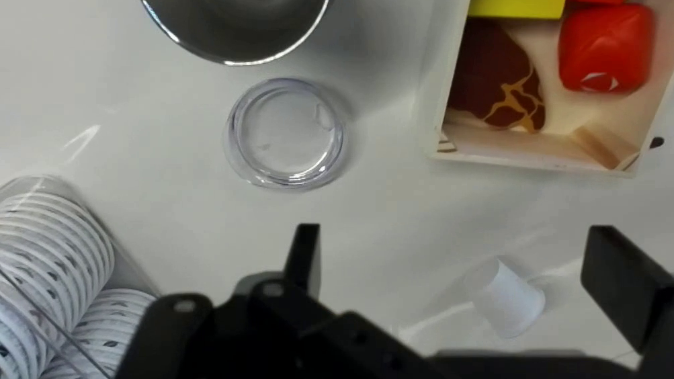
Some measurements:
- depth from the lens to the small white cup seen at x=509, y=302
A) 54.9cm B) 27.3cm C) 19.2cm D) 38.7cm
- D
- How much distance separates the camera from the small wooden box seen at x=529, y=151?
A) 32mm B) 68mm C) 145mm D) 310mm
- D
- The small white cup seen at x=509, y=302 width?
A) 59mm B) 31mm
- A
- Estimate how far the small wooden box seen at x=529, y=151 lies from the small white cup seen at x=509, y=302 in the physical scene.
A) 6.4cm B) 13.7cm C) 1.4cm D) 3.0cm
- B
